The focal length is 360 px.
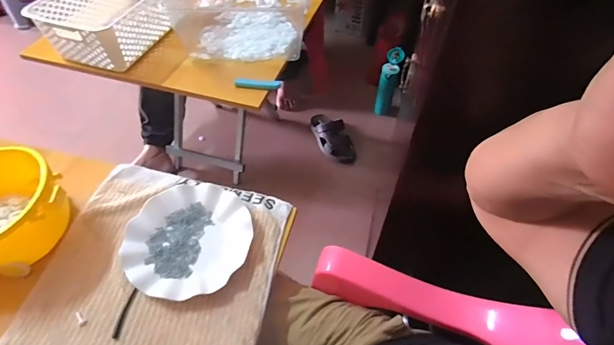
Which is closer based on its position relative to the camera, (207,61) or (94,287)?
(94,287)

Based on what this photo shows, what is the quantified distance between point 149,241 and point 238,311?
0.581 ft

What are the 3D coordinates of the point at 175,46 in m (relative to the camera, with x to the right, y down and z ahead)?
(-0.318, -0.303, 0.870)

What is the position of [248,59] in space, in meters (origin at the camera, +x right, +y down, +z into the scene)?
(-0.137, -0.264, 0.838)

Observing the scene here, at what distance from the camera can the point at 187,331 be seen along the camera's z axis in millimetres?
464

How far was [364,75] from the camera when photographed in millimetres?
1975

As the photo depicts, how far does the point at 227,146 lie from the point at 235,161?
263 millimetres

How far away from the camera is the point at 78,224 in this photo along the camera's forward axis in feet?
1.899

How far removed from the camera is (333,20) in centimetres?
184.1

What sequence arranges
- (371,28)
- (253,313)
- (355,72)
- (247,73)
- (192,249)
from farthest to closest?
(355,72) > (371,28) > (247,73) > (192,249) > (253,313)

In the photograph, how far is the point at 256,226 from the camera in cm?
56.2

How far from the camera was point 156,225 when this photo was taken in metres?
0.554

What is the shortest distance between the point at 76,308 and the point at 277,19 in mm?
783

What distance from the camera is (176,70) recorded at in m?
0.828

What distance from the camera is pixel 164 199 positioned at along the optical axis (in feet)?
1.867

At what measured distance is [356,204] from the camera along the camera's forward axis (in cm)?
108.6

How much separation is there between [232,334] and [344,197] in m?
0.727

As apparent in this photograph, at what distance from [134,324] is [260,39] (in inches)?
26.62

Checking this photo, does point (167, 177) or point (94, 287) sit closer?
point (94, 287)

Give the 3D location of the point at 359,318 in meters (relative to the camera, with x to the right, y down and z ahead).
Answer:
(0.078, 0.218, 0.525)

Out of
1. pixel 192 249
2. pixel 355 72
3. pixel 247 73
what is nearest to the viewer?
pixel 192 249

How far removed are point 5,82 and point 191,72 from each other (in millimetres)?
1874

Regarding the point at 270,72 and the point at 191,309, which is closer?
the point at 191,309
